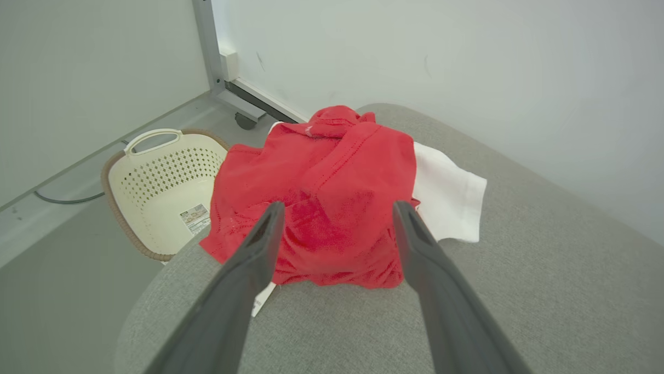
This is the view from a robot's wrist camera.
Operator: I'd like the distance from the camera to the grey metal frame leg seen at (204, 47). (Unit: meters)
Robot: about 0.728 m
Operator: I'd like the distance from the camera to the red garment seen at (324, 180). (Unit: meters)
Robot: about 0.197 m
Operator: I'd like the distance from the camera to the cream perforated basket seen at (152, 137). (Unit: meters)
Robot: about 0.622 m
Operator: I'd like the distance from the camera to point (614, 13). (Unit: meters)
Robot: about 0.358 m
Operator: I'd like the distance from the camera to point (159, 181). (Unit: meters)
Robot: about 0.635 m
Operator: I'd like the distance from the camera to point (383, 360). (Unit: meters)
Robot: about 0.201 m
